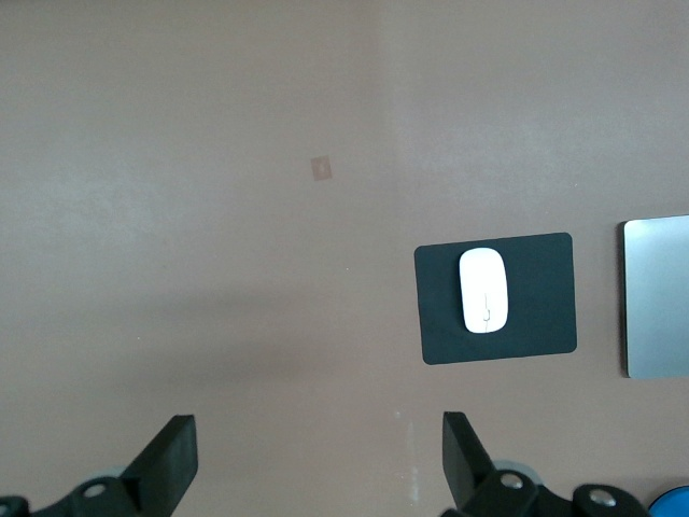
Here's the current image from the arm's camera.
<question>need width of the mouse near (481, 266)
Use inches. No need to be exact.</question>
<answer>From the image, the width of the mouse near (481, 266) is estimated at 2 inches.</answer>
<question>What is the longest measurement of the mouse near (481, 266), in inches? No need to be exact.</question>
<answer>Based on the photo, the length of the mouse near (481, 266) is estimated at 4 inches.</answer>
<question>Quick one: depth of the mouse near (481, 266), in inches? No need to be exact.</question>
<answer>The mouse near (481, 266) is at a depth of 21 inches.</answer>
